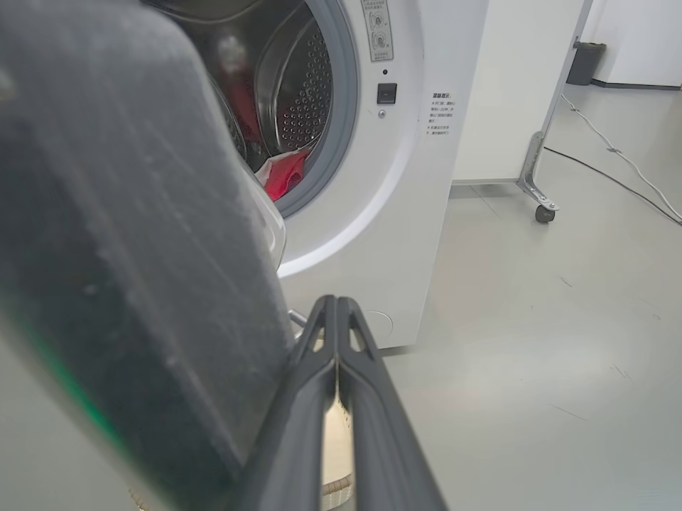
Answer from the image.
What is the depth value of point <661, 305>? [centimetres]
72.1

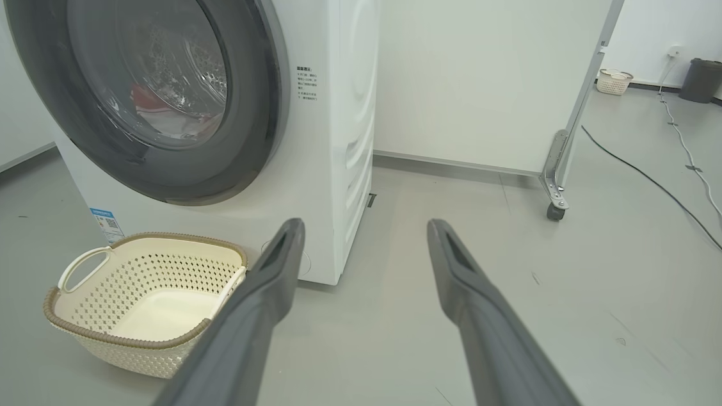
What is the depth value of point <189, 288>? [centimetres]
60.8

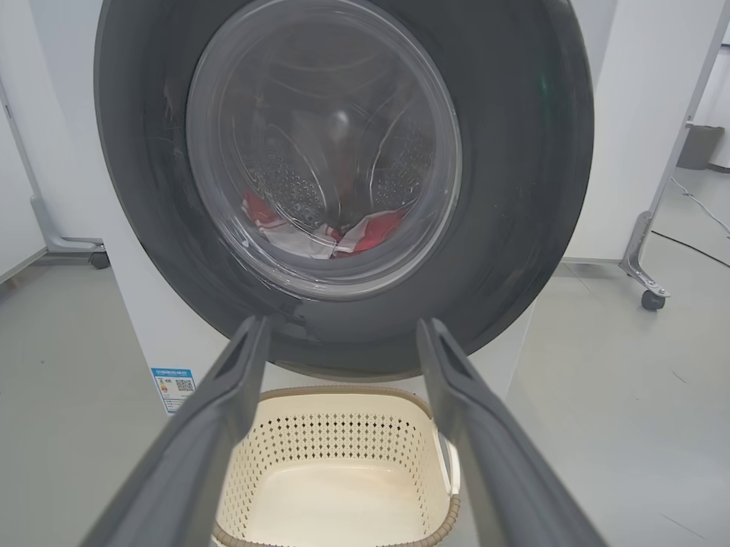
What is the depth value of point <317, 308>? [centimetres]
41.2

